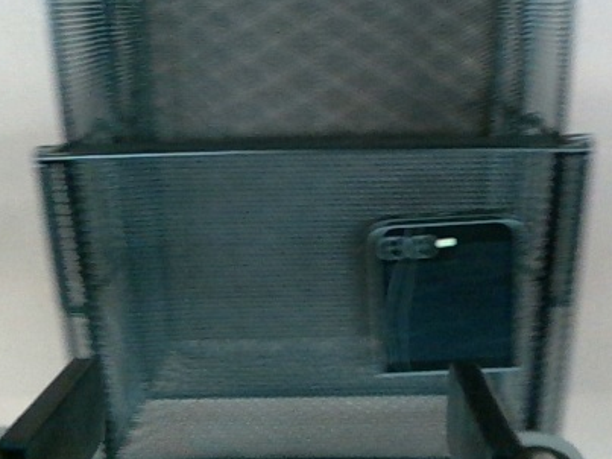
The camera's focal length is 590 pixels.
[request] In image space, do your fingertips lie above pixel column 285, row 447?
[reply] Yes.
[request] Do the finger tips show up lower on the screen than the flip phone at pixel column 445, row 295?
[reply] Yes.
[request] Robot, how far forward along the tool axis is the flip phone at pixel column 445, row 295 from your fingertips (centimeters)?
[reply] Approx. 12.5 cm.
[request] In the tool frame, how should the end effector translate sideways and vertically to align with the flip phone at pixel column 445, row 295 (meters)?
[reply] Go 0.074 m right and 0.021 m down.
